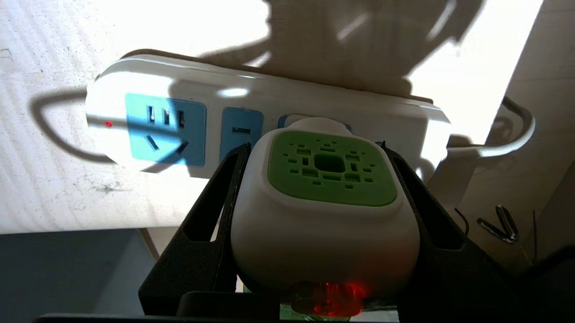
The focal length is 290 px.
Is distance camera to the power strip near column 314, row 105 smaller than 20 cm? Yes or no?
yes

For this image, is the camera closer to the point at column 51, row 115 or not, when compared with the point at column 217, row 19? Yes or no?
no

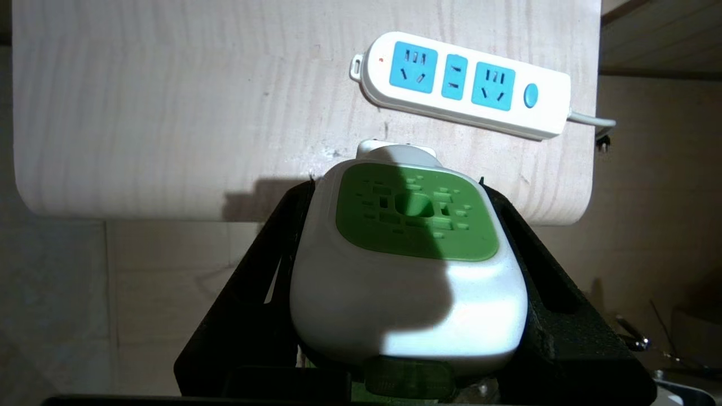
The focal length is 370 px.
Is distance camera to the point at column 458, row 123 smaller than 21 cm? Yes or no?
no

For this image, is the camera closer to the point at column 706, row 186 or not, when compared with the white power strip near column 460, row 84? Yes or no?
no

